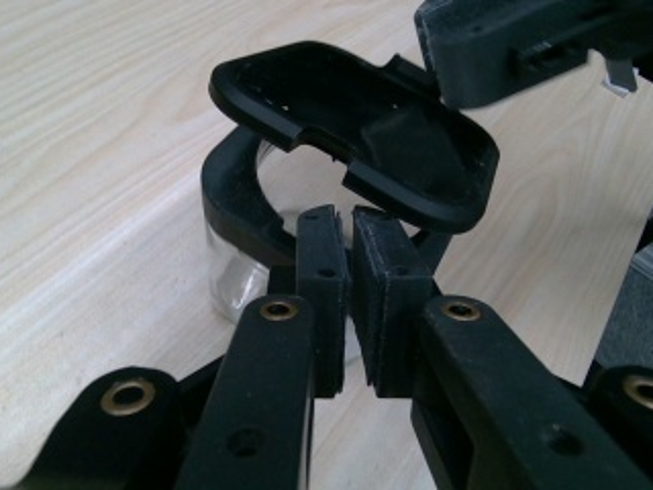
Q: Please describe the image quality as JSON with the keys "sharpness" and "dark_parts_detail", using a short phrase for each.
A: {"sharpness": "somewhat soft", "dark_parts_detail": "limited, as the black parts look quite dark"}
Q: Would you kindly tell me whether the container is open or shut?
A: Open, with its lid raised
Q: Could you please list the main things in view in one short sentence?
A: A clear container with a black rim and a black lid sits on a light wood-grain surface, with black gripper parts in front and at the upper right.
Q: how far apart pixel (58,188) and the lid located at (362,131)
Use a full sentence.
A: As the crow flies, pixel (58,188) to the lid located at (362,131) is 6.2 inches.
